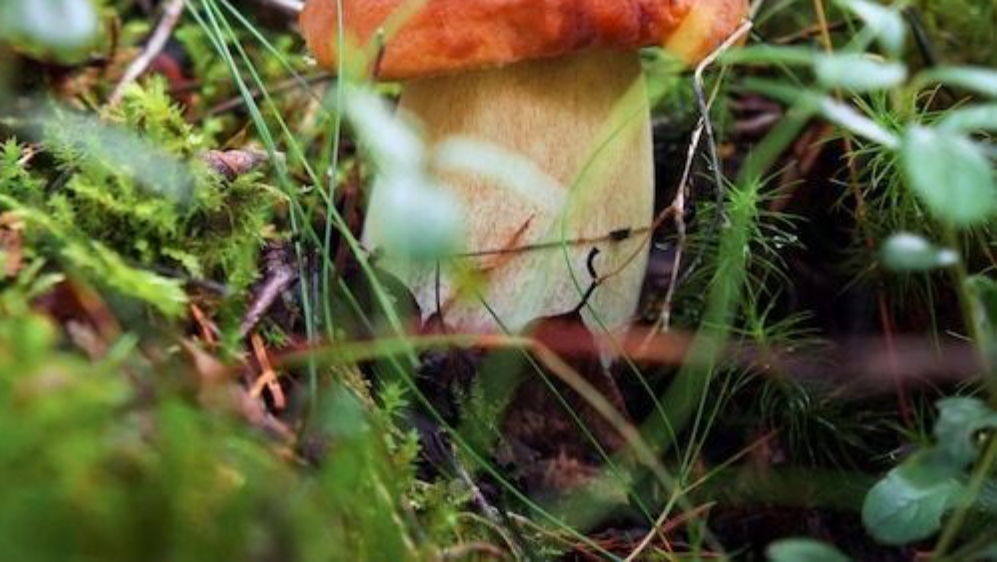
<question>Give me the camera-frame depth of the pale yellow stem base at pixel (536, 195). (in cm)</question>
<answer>Around 31 centimeters</answer>
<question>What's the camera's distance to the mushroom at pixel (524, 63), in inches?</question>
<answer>Around 12 inches</answer>
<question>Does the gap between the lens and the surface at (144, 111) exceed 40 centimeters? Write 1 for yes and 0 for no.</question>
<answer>0</answer>
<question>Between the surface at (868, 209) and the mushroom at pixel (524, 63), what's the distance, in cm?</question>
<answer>Around 8 centimeters</answer>
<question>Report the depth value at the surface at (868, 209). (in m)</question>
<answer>Around 0.31 meters</answer>
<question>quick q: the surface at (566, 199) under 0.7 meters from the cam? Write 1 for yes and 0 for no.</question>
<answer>1</answer>
